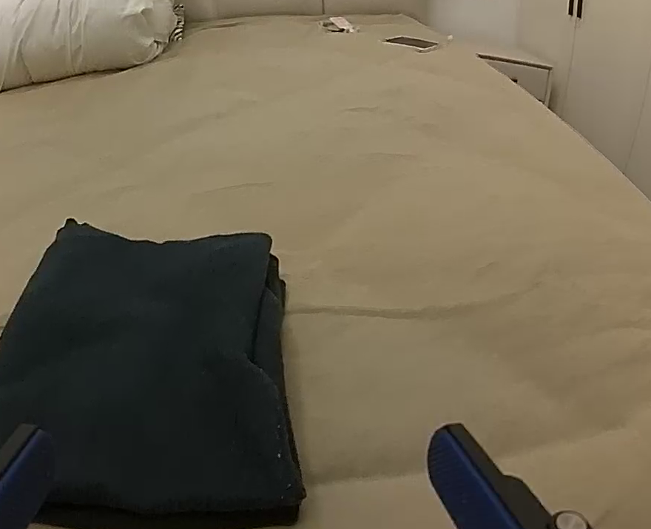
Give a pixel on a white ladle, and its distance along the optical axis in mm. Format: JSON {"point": null, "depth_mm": null}
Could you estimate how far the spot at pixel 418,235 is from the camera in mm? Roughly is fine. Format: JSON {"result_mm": 529}
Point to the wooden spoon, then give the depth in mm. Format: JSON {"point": null, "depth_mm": null}
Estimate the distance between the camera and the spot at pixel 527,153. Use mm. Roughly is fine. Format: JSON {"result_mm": 745}
